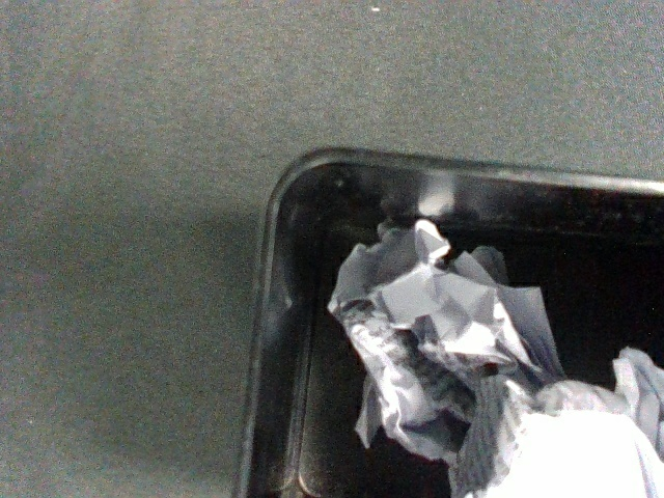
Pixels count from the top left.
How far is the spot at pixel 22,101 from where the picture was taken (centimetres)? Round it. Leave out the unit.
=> 21
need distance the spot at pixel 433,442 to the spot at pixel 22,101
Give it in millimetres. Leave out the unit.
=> 172
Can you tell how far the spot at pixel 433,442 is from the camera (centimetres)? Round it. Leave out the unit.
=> 17
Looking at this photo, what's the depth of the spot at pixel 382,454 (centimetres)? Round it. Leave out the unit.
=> 21
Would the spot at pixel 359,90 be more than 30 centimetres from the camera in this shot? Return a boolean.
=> false
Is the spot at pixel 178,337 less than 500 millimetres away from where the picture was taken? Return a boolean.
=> true
